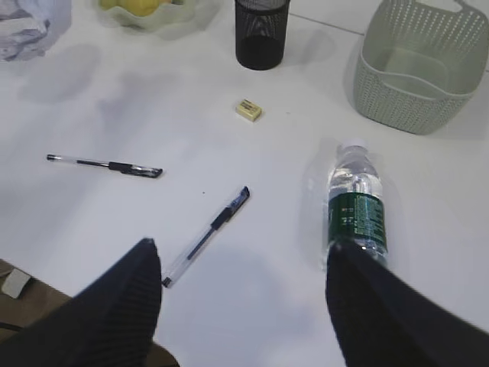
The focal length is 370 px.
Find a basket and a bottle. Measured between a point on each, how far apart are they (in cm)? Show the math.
Basket: at (423, 59), depth ≈ 61.7 cm
Bottle: at (355, 206), depth ≈ 39.5 cm
Difference in the image plane ≈ 28.0 cm
Depth difference = 61.7 - 39.5 = 22.2 cm
Total distance = √(difference in the image plane² + depth difference²) = √(28.0² + 22.2²) = 35.7 cm
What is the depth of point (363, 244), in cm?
37.3
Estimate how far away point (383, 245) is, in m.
0.378
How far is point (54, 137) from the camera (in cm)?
51.8
